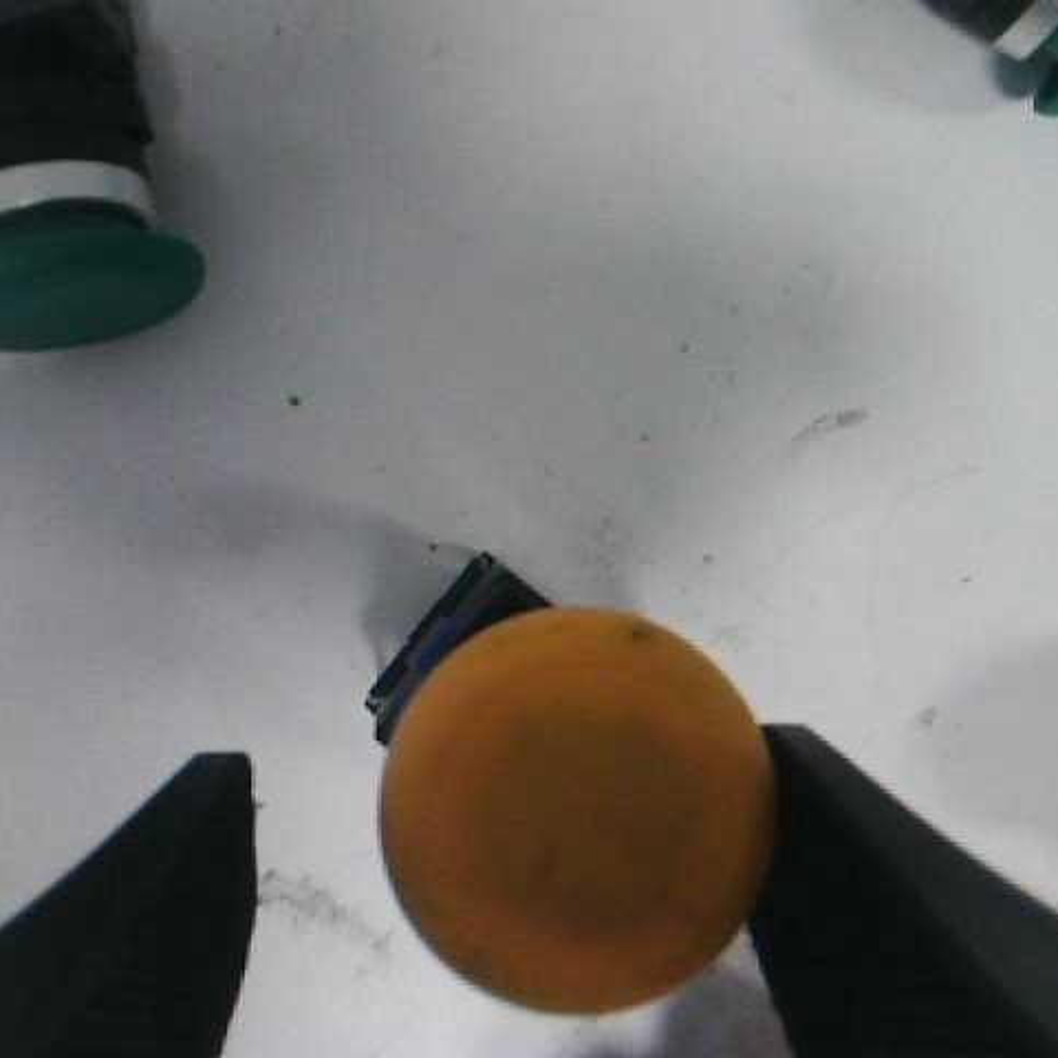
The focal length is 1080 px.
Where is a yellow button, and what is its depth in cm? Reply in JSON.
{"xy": [576, 810], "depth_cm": 10.3}
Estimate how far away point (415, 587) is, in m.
0.185
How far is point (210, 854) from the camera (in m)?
0.096
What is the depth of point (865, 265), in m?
0.190
